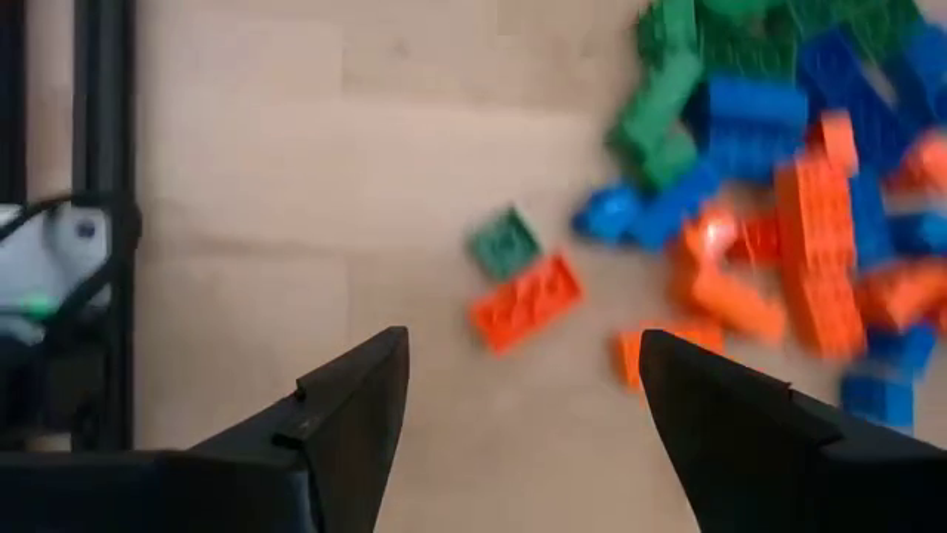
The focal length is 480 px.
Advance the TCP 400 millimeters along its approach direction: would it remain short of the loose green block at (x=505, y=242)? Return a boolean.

false

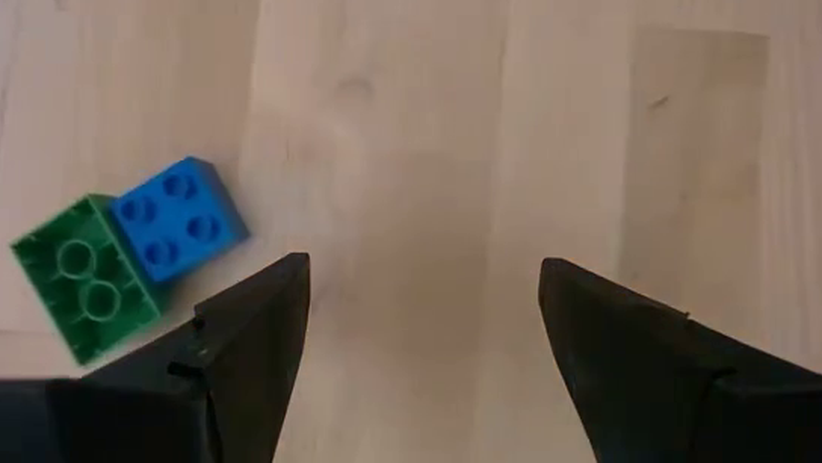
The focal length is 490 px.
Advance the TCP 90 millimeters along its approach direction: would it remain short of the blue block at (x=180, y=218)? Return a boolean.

false

